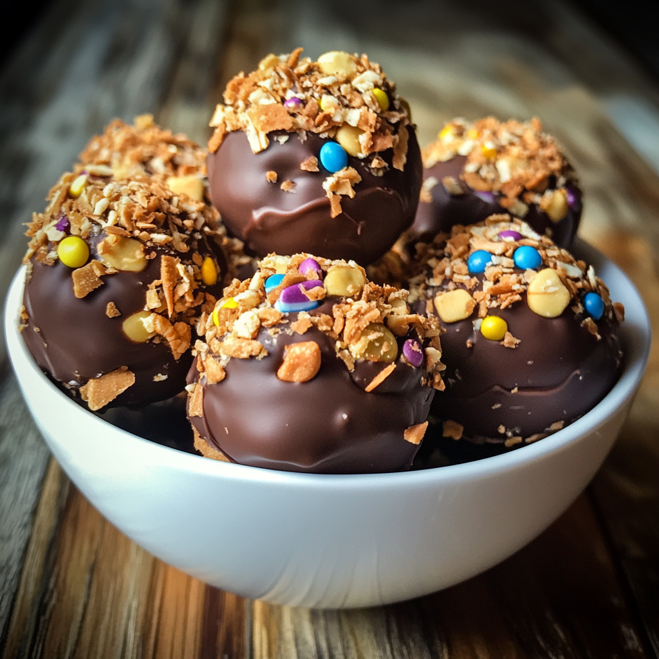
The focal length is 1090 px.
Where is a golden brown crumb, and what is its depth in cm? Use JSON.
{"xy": [107, 387], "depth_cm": 21.9}
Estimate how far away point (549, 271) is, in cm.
22.6
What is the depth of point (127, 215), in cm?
22.1
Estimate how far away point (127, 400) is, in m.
0.224
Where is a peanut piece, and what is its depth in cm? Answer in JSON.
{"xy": [547, 295], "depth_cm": 22.4}
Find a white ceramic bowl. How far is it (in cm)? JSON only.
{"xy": [333, 511], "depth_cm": 19.5}
